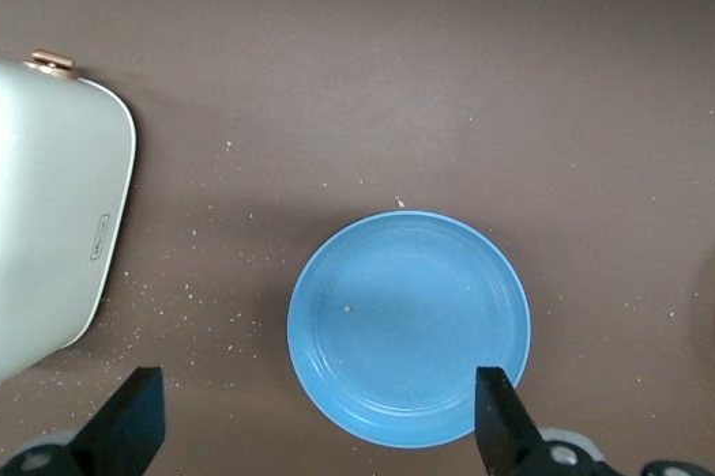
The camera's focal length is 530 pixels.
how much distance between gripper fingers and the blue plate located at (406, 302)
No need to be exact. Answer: 291 millimetres
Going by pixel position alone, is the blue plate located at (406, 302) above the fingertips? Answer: Yes
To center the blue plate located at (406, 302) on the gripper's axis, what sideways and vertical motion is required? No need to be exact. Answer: Right by 54 millimetres; down by 67 millimetres
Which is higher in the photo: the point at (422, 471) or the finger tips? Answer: The finger tips
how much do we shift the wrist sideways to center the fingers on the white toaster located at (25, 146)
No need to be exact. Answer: Left by 181 millimetres
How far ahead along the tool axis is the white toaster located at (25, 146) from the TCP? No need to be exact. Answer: 146 millimetres
